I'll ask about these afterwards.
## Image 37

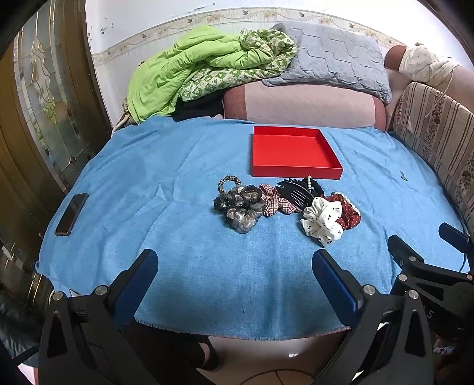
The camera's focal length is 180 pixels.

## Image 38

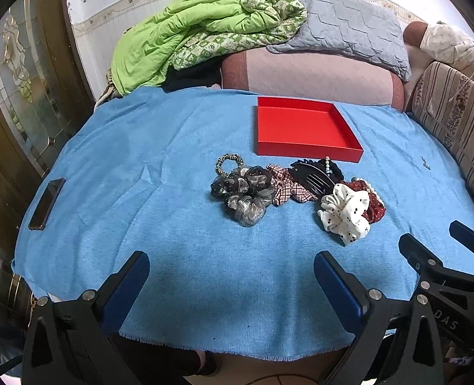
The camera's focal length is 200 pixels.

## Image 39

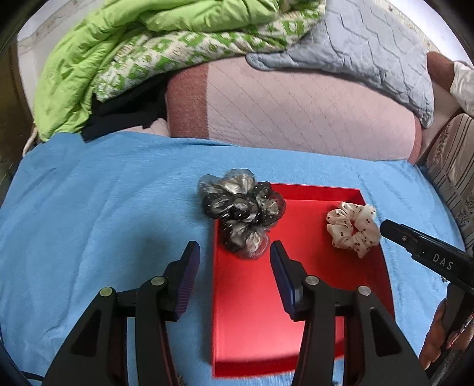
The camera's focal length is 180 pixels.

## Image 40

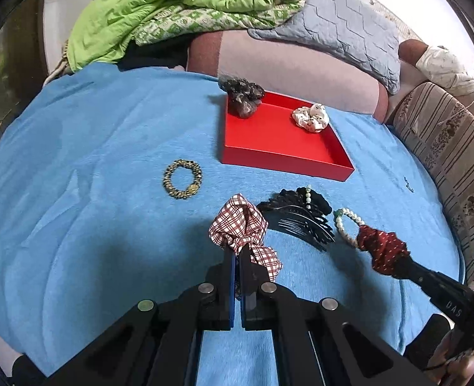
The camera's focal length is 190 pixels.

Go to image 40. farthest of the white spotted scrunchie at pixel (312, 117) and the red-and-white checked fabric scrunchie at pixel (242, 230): the white spotted scrunchie
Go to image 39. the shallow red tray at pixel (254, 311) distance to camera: 6.9 in
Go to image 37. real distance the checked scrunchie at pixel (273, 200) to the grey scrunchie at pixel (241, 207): 2.6 in
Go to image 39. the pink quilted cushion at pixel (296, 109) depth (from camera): 12.9 in
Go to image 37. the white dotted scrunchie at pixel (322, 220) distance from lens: 10.3 in
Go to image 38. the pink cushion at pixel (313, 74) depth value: 22.7 in
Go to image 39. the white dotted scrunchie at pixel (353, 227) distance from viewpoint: 8.7 in
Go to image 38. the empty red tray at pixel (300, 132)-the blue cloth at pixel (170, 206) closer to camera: the blue cloth
